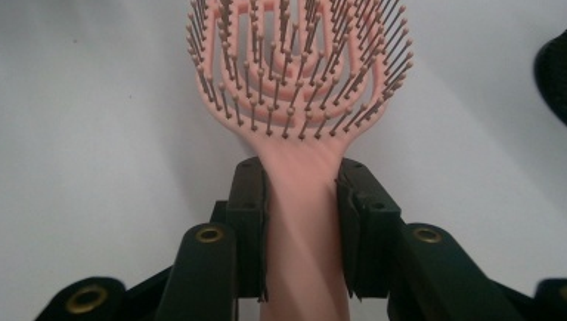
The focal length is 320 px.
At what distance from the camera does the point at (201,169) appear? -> 14.0 cm.
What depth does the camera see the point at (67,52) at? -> It's 15.5 cm away.
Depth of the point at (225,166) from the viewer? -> I'd estimate 14.1 cm.
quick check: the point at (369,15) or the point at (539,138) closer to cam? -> The point at (369,15), by the look of it.
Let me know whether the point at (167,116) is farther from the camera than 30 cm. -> No
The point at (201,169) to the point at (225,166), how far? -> Just about 1.0 cm.
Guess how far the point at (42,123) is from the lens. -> About 13.8 cm from the camera.
